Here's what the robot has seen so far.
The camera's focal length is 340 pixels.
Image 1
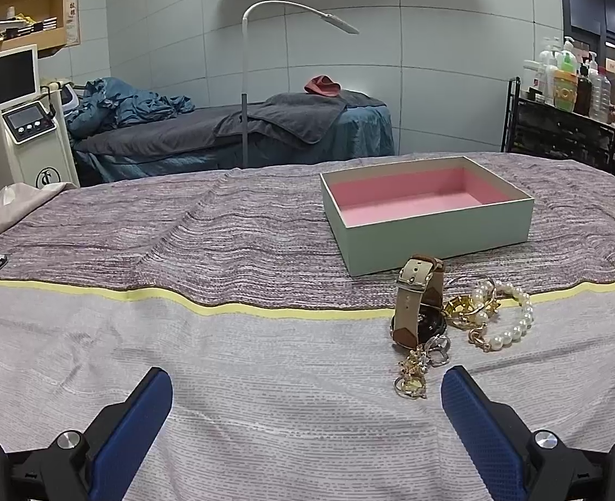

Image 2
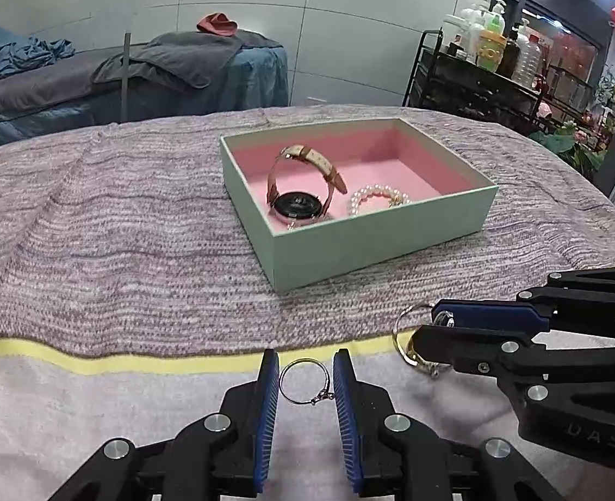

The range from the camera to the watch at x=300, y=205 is 27.0 cm.
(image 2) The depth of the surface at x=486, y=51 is 71.9 cm.
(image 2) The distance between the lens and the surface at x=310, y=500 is 11.2 cm.
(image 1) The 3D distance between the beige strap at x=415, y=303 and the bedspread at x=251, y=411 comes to 11.3 cm.
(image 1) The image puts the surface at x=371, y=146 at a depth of 109.0 cm.
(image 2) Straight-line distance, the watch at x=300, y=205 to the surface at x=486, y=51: 85.8 cm.
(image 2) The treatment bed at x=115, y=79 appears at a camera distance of 68.7 cm.
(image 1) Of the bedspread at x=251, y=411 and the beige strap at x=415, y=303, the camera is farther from the beige strap.
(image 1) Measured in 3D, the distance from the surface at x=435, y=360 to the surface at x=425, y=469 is 8.0 cm.
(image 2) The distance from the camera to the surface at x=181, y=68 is 70.6 cm.
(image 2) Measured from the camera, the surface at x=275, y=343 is 18.2 cm away.
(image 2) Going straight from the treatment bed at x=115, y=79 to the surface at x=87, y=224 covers 70.3 cm.
